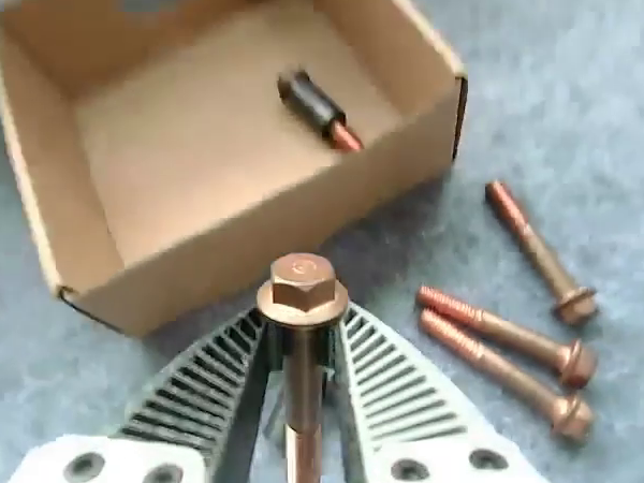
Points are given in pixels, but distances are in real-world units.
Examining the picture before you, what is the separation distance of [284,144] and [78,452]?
0.670 ft

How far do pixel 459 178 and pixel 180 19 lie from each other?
0.638 ft

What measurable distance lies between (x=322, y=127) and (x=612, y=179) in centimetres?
13.9

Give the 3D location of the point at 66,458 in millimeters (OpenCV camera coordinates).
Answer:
(-37, 31, 69)

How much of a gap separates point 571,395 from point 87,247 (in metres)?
0.212

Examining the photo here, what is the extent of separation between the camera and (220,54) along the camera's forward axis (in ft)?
0.945

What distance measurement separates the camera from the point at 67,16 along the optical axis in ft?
0.889

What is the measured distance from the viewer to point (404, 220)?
0.766 feet

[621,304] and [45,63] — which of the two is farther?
[45,63]

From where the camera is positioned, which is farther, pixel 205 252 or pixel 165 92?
pixel 165 92

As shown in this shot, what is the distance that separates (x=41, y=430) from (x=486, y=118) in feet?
0.840

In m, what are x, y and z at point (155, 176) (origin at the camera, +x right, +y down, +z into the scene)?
(-0.088, -0.034, 0.255)

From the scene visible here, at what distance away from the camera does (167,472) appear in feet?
0.231

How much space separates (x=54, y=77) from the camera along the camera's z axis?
286 millimetres

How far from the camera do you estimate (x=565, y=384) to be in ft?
0.647

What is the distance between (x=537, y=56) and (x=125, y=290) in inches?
9.23

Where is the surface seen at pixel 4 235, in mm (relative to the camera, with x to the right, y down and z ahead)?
(-172, -3, 260)

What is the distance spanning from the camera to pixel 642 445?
18.9 cm

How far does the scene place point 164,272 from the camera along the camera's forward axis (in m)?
0.194

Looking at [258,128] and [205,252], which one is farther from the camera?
[258,128]

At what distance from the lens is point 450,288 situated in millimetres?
219
